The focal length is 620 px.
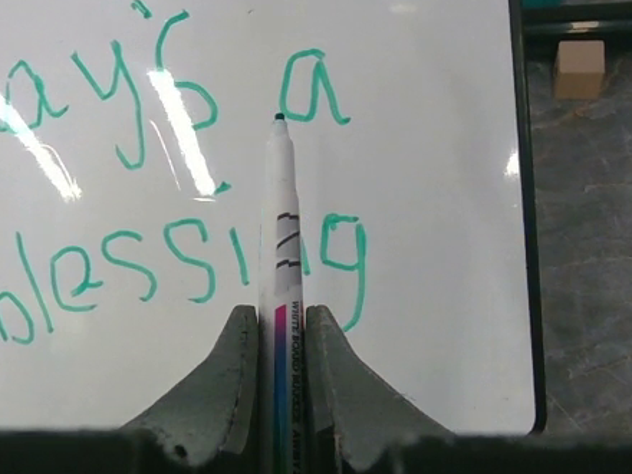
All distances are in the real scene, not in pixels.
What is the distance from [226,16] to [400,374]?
0.663 feet

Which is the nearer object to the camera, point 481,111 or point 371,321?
point 481,111

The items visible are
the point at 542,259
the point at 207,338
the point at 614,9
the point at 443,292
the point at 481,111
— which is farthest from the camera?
the point at 614,9

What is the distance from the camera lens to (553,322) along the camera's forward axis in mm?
396

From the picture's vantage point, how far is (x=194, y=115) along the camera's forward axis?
30.5 centimetres

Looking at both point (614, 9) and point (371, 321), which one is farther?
point (614, 9)

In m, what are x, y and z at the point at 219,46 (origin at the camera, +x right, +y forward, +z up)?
(-0.046, 0.293, 0.090)

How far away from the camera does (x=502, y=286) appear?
1.027 ft

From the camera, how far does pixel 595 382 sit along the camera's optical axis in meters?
0.374

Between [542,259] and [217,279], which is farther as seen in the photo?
[542,259]

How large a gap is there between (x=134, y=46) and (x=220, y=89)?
4.7 centimetres

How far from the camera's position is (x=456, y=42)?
0.917 feet

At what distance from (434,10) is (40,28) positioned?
0.622 feet

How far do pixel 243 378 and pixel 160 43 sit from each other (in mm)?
239

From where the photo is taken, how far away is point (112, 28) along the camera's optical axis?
11.70 inches

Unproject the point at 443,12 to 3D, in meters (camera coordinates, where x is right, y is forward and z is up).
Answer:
(0.056, 0.276, 0.099)

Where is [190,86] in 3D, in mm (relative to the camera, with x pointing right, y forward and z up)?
(-61, 301, 73)

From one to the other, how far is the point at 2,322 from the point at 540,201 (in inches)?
14.08

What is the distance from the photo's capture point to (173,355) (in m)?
0.349

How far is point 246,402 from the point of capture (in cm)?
8.8

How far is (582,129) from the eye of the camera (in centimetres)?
45.6

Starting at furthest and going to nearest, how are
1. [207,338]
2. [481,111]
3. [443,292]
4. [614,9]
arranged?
[614,9]
[207,338]
[443,292]
[481,111]

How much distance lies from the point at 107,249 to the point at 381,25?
0.183 m
